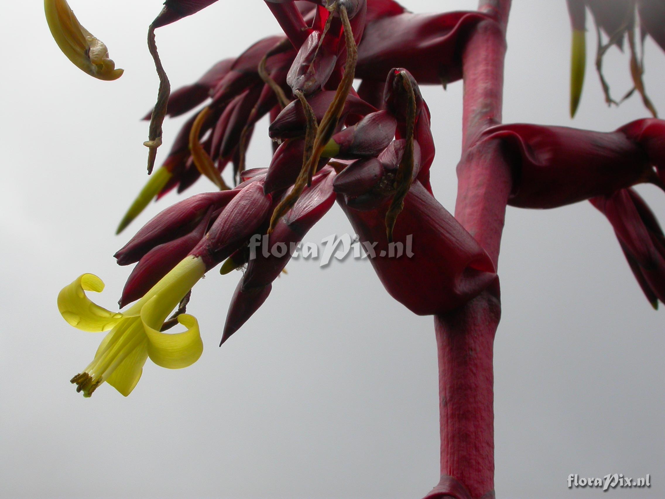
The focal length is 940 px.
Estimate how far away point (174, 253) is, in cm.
16.7
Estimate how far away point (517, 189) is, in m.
0.215
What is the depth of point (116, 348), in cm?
16.5
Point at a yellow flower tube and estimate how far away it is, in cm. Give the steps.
Location: (133, 329)
Edges: (71, 380), (204, 272)
Apparent size = √((204 - 71)² + (380 - 272)²) = 171 px
Physical size ≈ 3.0 cm
Distance from the camera = focal length × physical size / apparent size = 940 × 3.0 / 171 = 16.5 cm
